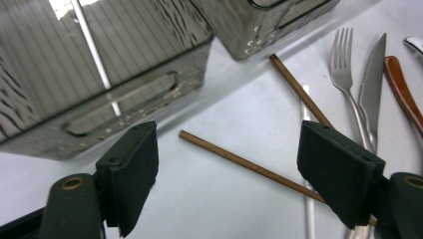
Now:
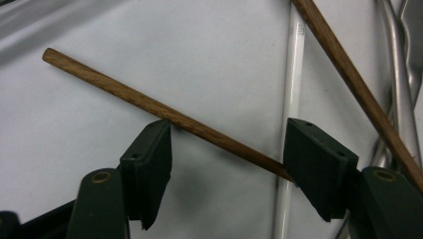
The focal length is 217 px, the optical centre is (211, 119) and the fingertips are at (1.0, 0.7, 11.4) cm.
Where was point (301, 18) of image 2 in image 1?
[307, 107]
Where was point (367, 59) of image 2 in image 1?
[346, 127]
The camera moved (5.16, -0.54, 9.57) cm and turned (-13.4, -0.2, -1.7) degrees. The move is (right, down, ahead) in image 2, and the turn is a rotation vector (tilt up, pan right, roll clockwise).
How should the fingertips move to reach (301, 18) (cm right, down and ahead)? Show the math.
In image 1: (307, 107)
Lens distortion: small
Without the rotation = (307, 107) rotated by (13.4, 0.2, 1.7) degrees = (313, 57)
Parallax in y = 57 − 18 = 39 px
Pixels from centre = 57 − 119 = -62 px
Depth = (focal length × move down − pixels from centre × move ahead) ÷ parallax = (217 × (-0.54) − (-62) × 9.57) ÷ 39 = (-117.18 − (-593.34)) ÷ 39 = 476.16 ÷ 39 = 12.2 cm
Right of the camera = (x − centre x) × depth ÷ focal length = (301 − 211) × 12.2 ÷ 217 = 5.1 cm
Down from the camera = (y − centre y) × depth ÷ focal length = (18 − 119) × 12.2 ÷ 217 = -5.7 cm
Offset = (right, down, depth) − fingertips = (5.1, -5.7, 12.2) − (1.0, 0.7, 11.4) = (4.1, -6.4, 0.8) cm
Between the fingers? no
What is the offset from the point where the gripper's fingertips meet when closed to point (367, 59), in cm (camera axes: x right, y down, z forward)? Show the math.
In image 1: (346, 127)
Lens distortion: small
Without the rotation = (346, 127) rotated by (13.4, 0.2, 1.7) degrees = (350, 80)
Parallax in y = 80 − 59 = 21 px
Pixels from centre = 80 − 119 = -39 px
Depth = (focal length × move down − pixels from centre × move ahead) ÷ parallax = (217 × (-0.54) − (-39) × 9.57) ÷ 21 = (-117.18 − (-373.23)) ÷ 21 = 256.05 ÷ 21 = 12.2 cm
Right of the camera = (x − centre x) × depth ÷ focal length = (367 − 211) × 12.2 ÷ 217 = 8.8 cm
Down from the camera = (y − centre y) × depth ÷ focal length = (59 − 119) × 12.2 ÷ 217 = -3.4 cm
Offset = (right, down, depth) − fingertips = (8.8, -3.4, 12.2) − (1.0, 0.7, 11.4) = (7.8, -4.1, 0.8) cm
Between the fingers? no
